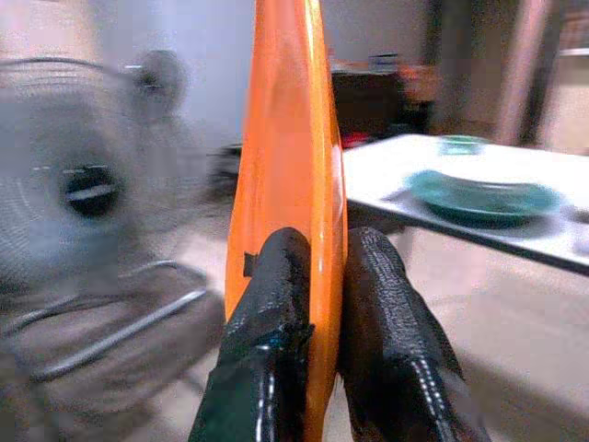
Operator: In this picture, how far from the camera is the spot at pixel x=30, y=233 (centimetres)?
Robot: It's roughly 63.5 cm from the lens.
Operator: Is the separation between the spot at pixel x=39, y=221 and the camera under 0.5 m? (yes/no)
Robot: no
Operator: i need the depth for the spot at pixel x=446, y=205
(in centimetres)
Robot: Roughly 55.2 cm.
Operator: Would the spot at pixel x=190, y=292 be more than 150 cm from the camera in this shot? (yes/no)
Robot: no
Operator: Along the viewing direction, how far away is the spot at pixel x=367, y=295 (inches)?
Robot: The spot at pixel x=367, y=295 sits about 2.6 in away.
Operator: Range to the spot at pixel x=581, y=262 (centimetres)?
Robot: Estimated at 43.3 cm.
